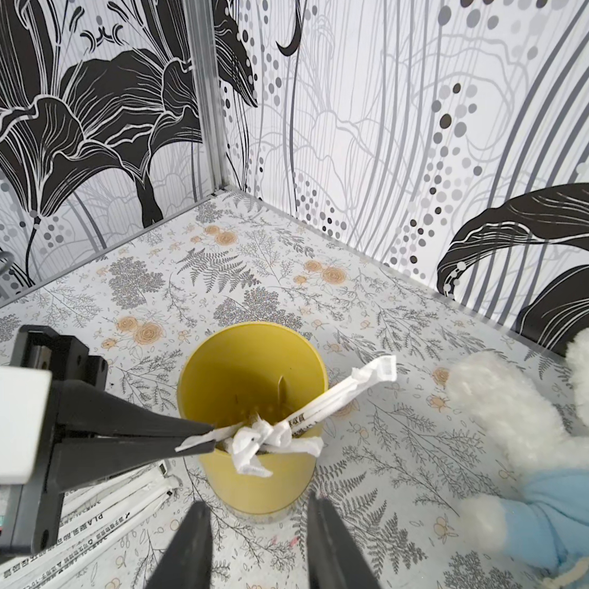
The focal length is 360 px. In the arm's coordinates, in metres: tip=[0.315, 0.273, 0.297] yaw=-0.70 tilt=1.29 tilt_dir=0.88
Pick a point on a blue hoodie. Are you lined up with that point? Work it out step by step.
Blue hoodie: at (573, 518)
Where the gripper would land if it went straight down: below the image
Gap right in the image: about 0.237 m
Gap up in the image: about 0.071 m
Image right, in the arm's axes = (cos(yaw), sin(yaw)) = (cos(-0.70), sin(-0.70)) = (0.765, -0.644)
Image up, in the arm's axes = (-sin(yaw), cos(yaw)) = (0.644, 0.765)
Move = gap right * image right + gap up * image up = 0.237 * (0.765, -0.644) + 0.071 * (0.644, 0.765) = (0.227, -0.098) m
New position = tip + move = (0.315, 0.273) + (0.227, -0.098) = (0.542, 0.175) m
Length of the move = sqrt(0.227^2 + (-0.098)^2) = 0.247 m
Lined up (within 0.02 m)? 0.247 >= 0.02, so no
